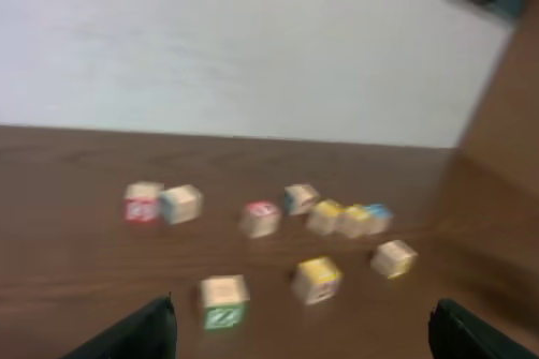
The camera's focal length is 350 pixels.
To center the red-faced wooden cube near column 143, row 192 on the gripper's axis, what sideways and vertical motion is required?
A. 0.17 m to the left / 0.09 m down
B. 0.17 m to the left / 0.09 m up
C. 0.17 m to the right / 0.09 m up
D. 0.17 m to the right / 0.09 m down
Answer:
A
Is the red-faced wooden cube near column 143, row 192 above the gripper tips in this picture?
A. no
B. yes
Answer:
B
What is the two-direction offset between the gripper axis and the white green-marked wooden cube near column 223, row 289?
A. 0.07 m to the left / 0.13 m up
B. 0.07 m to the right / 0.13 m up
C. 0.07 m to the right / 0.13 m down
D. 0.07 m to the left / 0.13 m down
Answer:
D
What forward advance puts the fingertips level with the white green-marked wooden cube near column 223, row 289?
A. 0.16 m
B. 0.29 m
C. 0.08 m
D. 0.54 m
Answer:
A
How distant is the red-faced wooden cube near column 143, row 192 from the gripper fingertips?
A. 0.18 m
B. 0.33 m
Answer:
B
